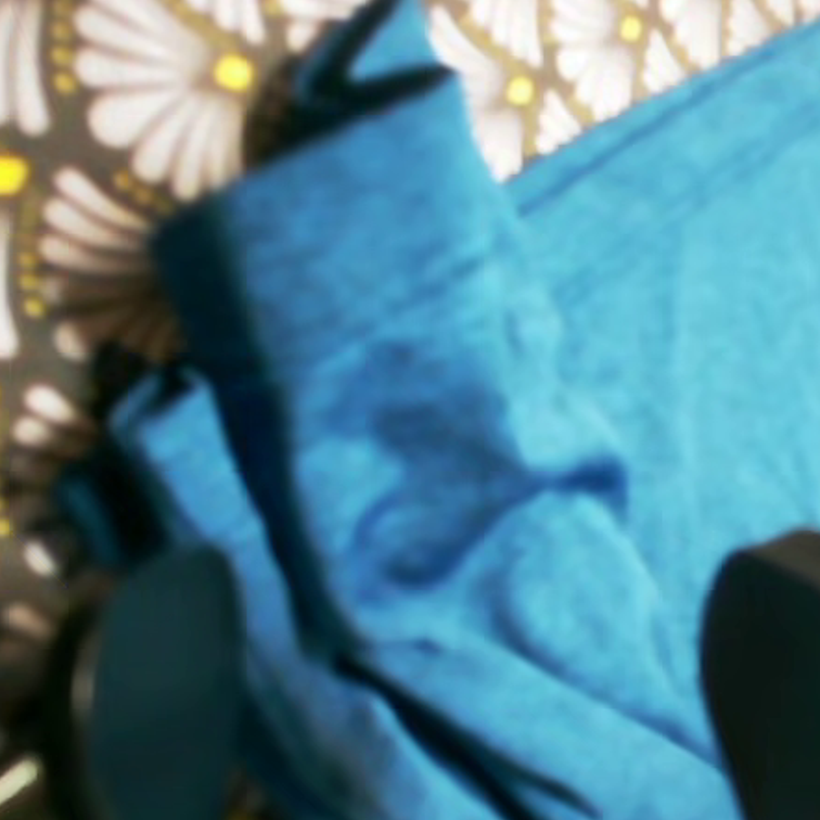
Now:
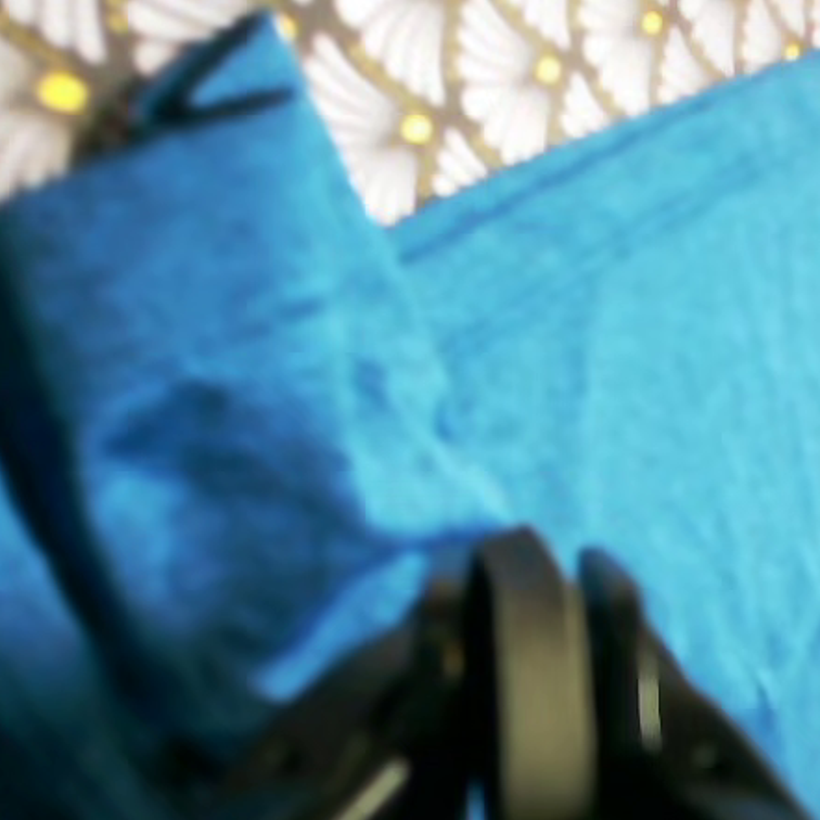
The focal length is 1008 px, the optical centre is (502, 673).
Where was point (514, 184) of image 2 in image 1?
[606, 140]
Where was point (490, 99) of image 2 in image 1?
[581, 59]
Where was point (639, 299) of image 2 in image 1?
[720, 246]
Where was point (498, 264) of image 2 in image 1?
[598, 217]
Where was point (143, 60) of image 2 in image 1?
[294, 39]
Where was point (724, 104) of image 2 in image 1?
[788, 53]
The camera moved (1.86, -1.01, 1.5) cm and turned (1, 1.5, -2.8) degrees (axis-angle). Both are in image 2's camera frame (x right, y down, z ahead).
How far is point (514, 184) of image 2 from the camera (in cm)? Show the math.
In image 1: (606, 140)
Lens distortion: small
Without the rotation = (606, 140) rotated by (-1, -1.5, 2.8) degrees = (604, 169)
Parallax in x = 604 - 514 = 90 px
Pixels from centre = 604 - 502 = 102 px
Depth = (focal length * move right - pixels from centre * move ahead) / parallax = (1008 * 1.86 - 102 * 1.5) / 90 = (1874.88 - 153) / 90 = 1721.88 / 90 = 19.1 cm
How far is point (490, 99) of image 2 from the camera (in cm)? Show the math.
In image 1: (581, 59)
Lens distortion: small
Without the rotation = (581, 59) rotated by (-1, -1.5, 2.8) degrees = (583, 88)
Parallax in x = 583 - 490 = 93 px
Pixels from centre = 583 - 502 = 81 px
Depth = (focal length * move right - pixels from centre * move ahead) / parallax = (1008 * 1.86 - 81 * 1.5) / 93 = (1874.88 - 121.5) / 93 = 1753.38 / 93 = 18.9 cm
